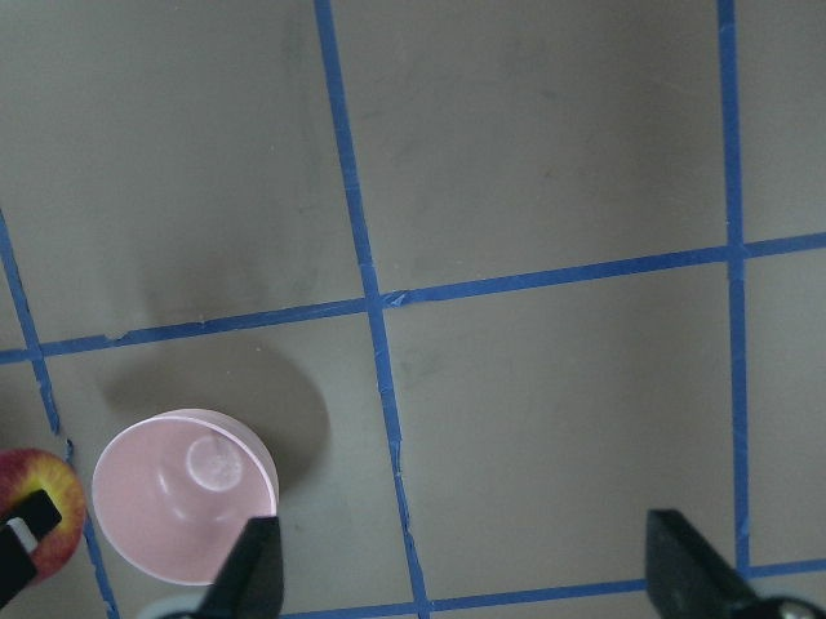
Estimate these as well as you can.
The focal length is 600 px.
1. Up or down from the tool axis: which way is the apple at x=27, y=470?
It's down in the gripper's frame.
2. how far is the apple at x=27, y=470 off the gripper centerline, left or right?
From here, 8.9 inches left.
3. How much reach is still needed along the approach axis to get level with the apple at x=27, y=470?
Approx. 6.3 inches.
